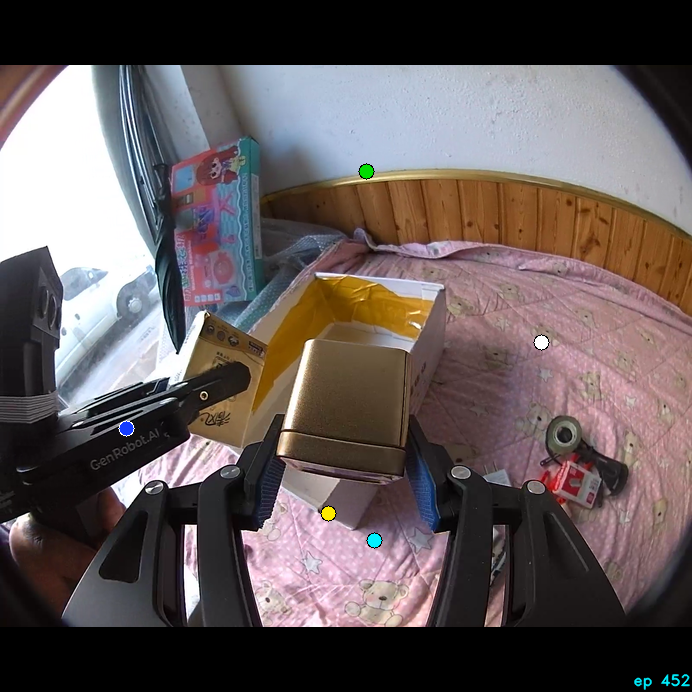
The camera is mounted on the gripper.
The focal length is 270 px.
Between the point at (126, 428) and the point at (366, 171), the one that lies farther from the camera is the point at (366, 171).
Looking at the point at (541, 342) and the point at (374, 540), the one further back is the point at (541, 342).
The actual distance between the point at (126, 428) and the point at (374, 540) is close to 275 millimetres.
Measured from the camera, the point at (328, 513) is 182 millimetres away.
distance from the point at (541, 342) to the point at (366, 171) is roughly 564 millimetres
